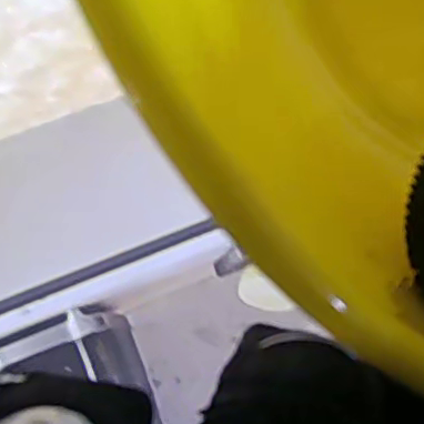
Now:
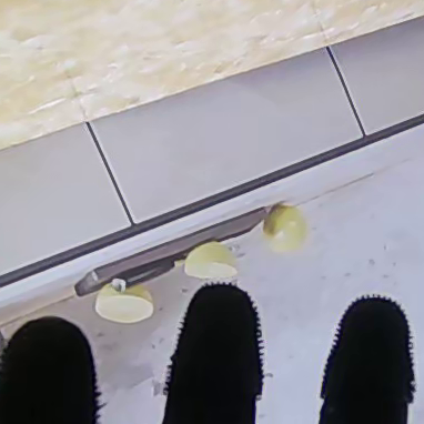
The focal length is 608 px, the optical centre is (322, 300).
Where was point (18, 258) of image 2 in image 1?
[148, 228]
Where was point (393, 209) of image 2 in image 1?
out of view
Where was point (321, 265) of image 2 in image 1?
out of view
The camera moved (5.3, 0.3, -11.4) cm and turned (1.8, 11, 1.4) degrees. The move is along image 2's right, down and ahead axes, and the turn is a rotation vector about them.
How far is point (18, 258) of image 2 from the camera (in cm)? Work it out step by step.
Match in image 1: (148, 228)
Lens distortion: small
With the camera's turn undone = (148, 228) rotated by (-1.8, -11, -1.4) degrees = (12, 249)
Parallax in y = 249 − 258 = -9 px, too small to triangulate
Depth by eye ≈ 46.5 cm
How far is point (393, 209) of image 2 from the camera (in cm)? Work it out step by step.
Match in image 1: out of view, so can't triangulate
Depth by eye ≈ 59.7 cm
